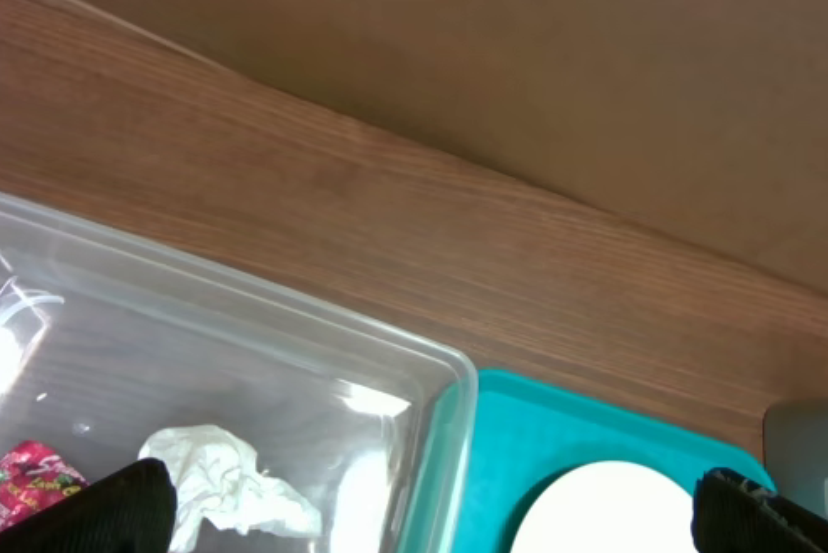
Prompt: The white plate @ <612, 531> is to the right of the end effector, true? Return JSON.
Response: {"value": true}

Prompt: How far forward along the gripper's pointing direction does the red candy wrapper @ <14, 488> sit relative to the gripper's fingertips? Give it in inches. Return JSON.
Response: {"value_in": 5.9}

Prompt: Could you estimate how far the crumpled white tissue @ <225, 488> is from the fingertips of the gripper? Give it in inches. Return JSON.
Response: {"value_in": 10.3}

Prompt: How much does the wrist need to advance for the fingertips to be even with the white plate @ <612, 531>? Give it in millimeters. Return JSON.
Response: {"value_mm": 223}

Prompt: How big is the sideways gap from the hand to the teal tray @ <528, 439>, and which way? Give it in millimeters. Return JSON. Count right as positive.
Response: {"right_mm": 71}

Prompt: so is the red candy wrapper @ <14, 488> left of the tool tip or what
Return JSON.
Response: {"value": true}

